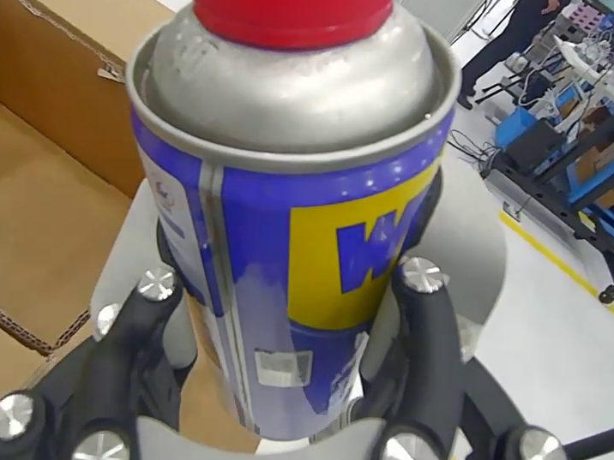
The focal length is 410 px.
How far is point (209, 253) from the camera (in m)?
0.082
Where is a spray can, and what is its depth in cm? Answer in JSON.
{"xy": [292, 104], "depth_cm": 6.5}
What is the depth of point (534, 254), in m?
2.166
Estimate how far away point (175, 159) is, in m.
0.071
